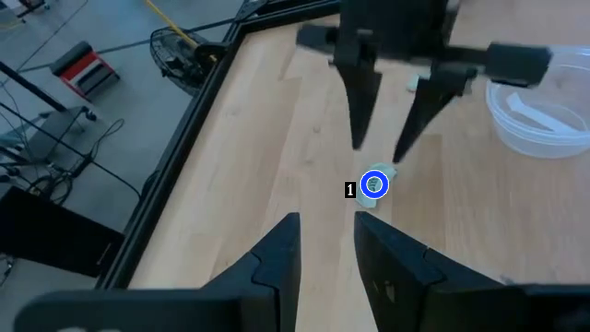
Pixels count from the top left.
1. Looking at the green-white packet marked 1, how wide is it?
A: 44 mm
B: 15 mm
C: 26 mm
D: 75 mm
C
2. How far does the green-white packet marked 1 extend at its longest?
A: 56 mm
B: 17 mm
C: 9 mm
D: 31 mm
A
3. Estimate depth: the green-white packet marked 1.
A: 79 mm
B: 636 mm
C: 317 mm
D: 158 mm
C
